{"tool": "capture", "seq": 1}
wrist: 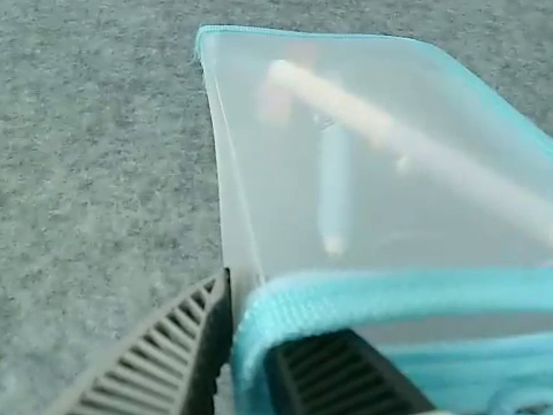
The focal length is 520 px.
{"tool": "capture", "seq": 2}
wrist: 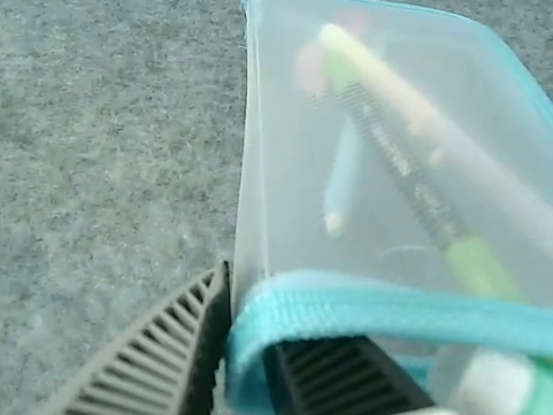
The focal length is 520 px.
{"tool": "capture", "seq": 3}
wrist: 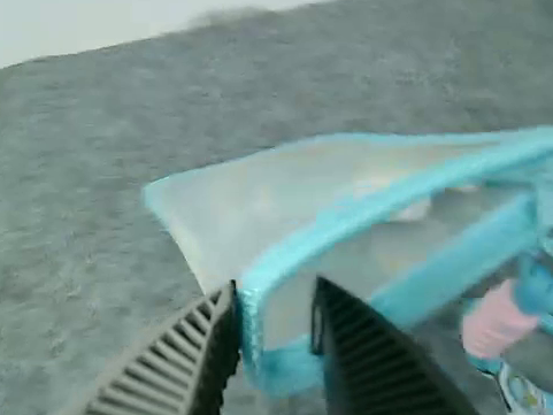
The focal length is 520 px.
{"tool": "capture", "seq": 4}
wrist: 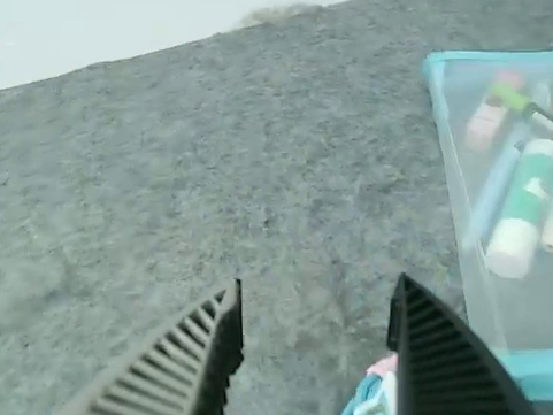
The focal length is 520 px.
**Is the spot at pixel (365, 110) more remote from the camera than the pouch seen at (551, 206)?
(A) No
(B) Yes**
B

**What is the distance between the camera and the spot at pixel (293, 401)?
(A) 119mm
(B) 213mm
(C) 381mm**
B

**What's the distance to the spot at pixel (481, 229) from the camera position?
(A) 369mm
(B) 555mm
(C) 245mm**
C

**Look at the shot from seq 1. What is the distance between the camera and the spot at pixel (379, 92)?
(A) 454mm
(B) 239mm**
B

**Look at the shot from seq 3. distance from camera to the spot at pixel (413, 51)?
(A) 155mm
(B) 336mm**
B

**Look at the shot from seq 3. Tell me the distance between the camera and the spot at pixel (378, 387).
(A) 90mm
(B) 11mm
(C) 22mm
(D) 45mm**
A

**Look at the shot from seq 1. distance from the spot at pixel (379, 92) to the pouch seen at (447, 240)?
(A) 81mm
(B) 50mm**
A

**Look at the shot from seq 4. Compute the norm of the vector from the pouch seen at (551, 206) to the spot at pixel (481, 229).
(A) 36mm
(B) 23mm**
A

